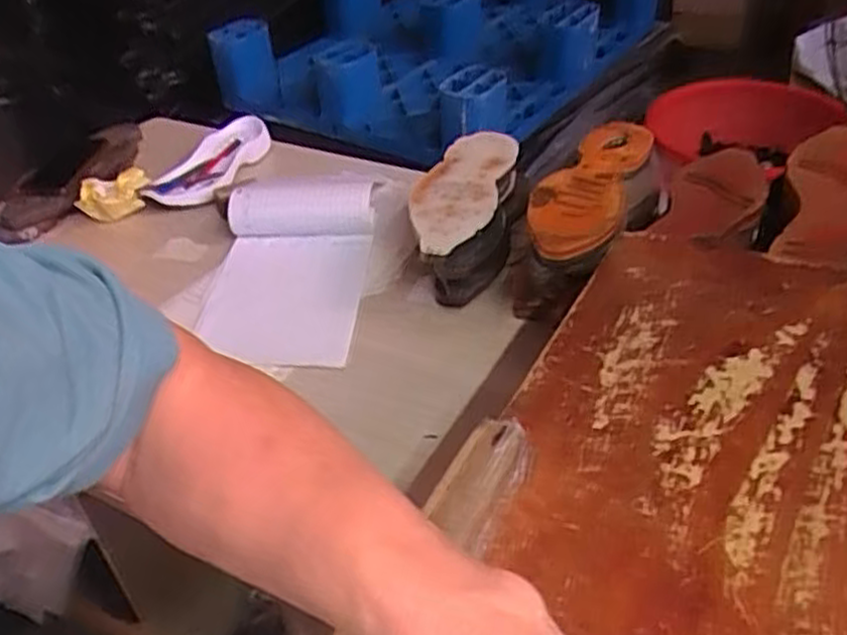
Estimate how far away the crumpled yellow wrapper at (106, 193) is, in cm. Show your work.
Edge pixels: (74, 202), (147, 184)
Actual size ≈ 11.4 cm
Size in pixels = √((147 − 74)² + (202 − 184)²) = 75 px
Focal length ≈ 770 px
Depth = focal length × actual size / size in pixels = 770 × 11.4 / 75 = 117.0 cm
